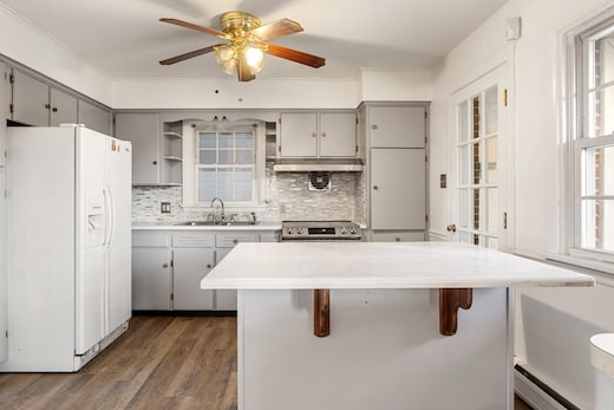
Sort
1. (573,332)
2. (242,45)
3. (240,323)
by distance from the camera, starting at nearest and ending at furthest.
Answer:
1. (240,323)
2. (573,332)
3. (242,45)

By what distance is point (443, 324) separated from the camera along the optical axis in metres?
1.63

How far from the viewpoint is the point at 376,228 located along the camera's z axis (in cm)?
409

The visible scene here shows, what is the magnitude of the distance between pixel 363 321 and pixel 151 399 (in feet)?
5.15

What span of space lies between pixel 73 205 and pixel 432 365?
8.19ft

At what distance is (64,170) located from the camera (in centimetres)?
271

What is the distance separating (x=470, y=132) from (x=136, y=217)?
12.1ft

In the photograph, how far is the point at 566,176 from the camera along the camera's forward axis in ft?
7.04

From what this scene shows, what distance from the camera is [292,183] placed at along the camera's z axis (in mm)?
4715

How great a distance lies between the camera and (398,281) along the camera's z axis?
1.34 m

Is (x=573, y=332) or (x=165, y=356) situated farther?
(x=165, y=356)

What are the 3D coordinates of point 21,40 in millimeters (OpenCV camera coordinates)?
(-2037, -1171, 2752)

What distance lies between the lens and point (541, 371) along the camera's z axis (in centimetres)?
236

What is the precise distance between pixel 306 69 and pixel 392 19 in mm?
1260

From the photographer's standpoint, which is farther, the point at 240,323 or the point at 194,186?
the point at 194,186

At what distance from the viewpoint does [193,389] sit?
2531mm

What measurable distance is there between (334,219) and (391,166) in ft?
3.30

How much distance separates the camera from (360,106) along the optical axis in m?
4.29

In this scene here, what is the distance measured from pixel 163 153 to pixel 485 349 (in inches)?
147

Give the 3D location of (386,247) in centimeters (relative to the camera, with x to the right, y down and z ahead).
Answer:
(42, 23, 214)

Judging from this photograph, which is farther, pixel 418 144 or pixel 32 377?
pixel 418 144

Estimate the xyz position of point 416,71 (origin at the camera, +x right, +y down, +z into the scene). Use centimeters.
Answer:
(111, -136, 408)

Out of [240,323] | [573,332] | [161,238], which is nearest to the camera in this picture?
[240,323]
